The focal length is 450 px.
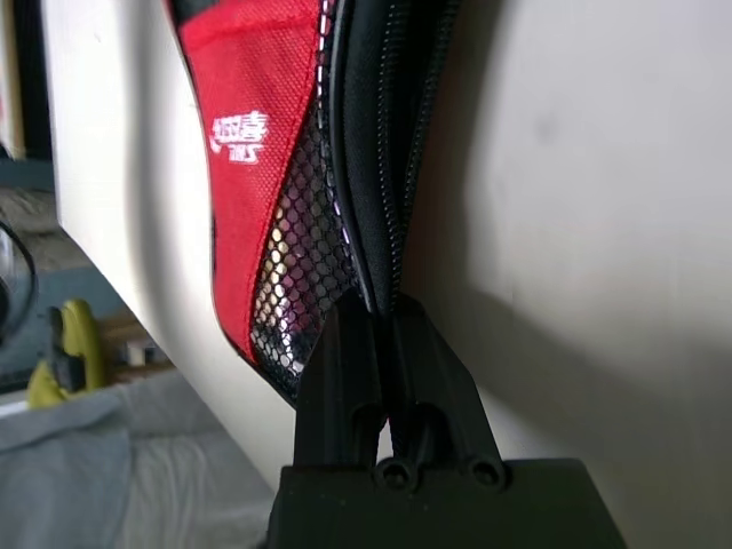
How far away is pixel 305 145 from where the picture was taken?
125 mm

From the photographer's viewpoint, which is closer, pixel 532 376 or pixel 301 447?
pixel 301 447

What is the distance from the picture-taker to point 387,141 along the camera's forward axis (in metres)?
0.109

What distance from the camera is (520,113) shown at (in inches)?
4.53

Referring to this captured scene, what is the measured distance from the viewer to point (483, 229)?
132 millimetres

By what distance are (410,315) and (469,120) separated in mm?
57

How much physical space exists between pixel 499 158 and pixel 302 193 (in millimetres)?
56

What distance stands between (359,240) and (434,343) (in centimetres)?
3.2

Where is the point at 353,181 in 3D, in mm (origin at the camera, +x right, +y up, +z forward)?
(-1, 23, 111)

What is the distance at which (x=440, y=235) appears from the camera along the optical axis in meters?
0.144

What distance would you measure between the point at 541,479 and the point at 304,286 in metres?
0.091

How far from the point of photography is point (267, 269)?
0.481 feet

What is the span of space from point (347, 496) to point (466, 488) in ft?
0.056

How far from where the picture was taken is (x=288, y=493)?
62 millimetres

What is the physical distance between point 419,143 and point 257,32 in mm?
65

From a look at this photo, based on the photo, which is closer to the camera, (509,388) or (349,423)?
(349,423)

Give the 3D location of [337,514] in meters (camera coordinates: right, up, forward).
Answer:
(-0.003, -0.032, 0.059)

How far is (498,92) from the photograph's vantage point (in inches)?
4.66

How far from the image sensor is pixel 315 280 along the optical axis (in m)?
0.138

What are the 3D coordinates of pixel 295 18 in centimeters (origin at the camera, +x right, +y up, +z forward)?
(-1.8, 7.2, 12.6)

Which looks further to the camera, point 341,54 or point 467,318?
point 467,318
